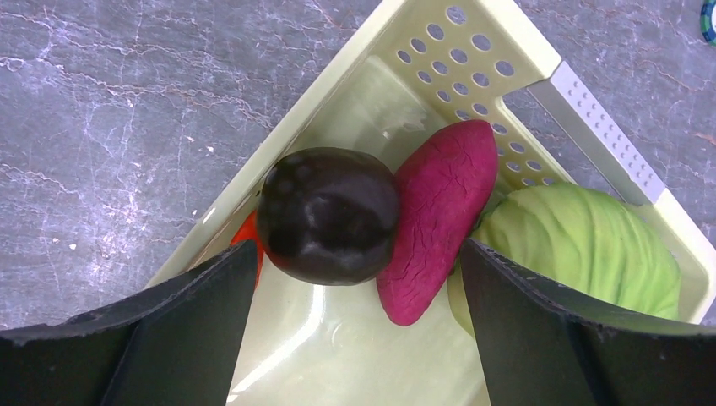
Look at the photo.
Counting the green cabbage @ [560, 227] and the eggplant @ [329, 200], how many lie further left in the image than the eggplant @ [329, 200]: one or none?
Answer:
none
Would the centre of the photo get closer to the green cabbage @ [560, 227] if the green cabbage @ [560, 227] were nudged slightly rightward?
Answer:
no
